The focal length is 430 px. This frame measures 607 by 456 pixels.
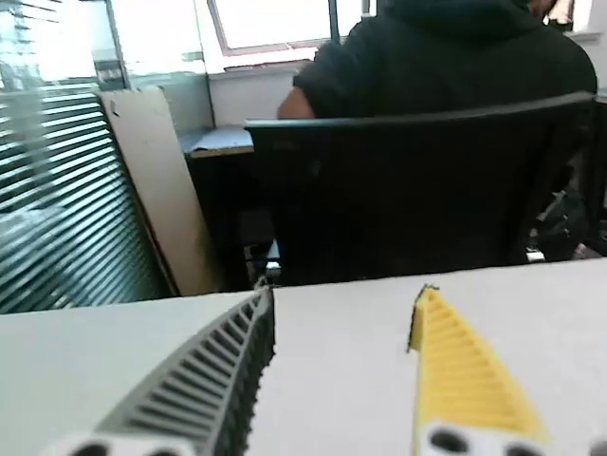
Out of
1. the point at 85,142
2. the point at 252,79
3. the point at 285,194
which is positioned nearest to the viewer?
the point at 285,194

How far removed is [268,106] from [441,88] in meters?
1.773

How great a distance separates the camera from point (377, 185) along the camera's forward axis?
0.680 metres

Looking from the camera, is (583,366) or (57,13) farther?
(57,13)

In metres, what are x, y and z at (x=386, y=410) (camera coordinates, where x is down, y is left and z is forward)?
(0.142, -0.066, 0.341)

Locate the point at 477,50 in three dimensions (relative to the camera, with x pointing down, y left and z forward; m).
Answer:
(-0.290, -0.281, 0.694)

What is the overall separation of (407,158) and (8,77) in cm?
71.4

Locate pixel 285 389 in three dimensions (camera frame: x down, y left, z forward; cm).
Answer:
(14.1, 1.6, 38.5)

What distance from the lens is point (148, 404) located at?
0.284 ft

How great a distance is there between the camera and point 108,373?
1.493 feet

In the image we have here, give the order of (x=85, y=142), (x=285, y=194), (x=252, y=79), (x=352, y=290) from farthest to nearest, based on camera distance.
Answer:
(x=252, y=79), (x=85, y=142), (x=285, y=194), (x=352, y=290)

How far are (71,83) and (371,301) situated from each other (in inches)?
33.48

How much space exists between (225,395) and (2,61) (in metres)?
0.899

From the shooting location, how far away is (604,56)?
2104mm

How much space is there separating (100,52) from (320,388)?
1.064 metres

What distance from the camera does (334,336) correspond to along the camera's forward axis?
0.447m

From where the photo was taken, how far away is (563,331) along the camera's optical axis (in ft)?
1.303

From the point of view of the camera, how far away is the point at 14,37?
790mm

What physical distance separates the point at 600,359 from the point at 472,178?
0.338 metres

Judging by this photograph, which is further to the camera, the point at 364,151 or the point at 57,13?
the point at 57,13

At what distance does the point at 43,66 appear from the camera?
862 millimetres

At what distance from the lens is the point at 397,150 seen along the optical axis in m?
0.649

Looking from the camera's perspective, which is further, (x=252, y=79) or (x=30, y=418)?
(x=252, y=79)
